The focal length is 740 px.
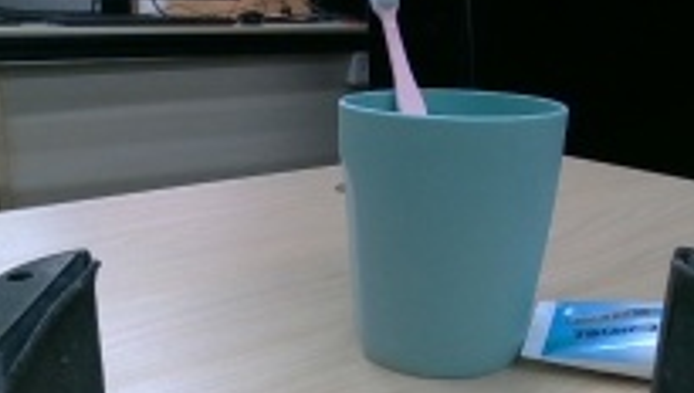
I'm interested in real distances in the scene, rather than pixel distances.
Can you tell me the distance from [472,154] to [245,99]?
4.812ft

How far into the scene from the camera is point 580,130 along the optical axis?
1.363 meters

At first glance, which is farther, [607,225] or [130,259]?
[607,225]

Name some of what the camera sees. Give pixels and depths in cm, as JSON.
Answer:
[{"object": "cup", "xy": [451, 235], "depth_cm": 26.0}]

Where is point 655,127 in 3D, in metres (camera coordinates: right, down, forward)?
(0.493, -0.110, 1.216)

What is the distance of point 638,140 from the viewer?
1.246m

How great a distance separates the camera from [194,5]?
6.217 feet

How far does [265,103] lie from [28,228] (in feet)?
4.204

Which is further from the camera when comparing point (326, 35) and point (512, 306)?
point (326, 35)

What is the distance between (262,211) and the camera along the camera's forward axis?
502 mm

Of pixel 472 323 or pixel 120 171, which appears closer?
pixel 472 323

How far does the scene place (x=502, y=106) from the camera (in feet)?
1.042

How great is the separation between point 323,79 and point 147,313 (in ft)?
4.957

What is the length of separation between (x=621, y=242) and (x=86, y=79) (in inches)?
48.59

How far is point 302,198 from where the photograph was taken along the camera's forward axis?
21.47 inches

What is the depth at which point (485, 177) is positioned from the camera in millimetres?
254

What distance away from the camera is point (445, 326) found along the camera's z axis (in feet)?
0.896

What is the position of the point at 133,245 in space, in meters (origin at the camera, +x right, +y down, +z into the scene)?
(-0.126, 0.029, 0.425)
